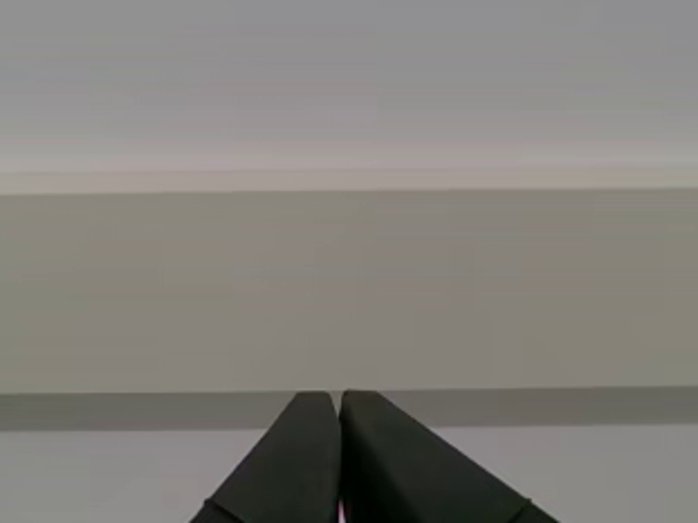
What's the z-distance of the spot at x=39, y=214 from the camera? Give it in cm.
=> approx. 39.4 cm
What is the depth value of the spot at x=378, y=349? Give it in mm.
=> approx. 433 mm
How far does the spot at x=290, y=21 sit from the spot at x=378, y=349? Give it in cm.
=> approx. 16.2 cm
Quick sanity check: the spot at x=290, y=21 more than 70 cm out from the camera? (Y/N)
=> N
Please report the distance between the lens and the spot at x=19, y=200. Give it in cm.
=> approx. 39.0 cm
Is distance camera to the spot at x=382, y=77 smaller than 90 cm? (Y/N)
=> Y
